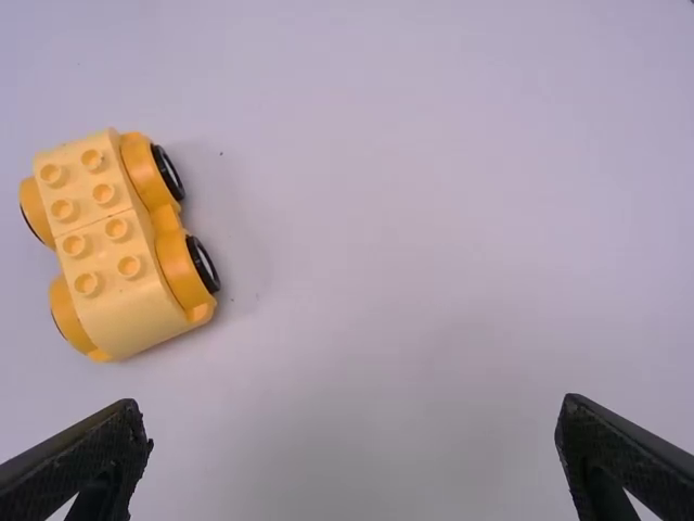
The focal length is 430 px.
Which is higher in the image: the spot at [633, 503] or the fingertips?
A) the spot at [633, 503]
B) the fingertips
B
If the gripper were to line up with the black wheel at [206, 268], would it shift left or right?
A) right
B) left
B
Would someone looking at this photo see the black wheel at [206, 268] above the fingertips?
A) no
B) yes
B
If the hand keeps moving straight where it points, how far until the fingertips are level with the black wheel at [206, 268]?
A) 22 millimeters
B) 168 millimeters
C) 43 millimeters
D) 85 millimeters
D
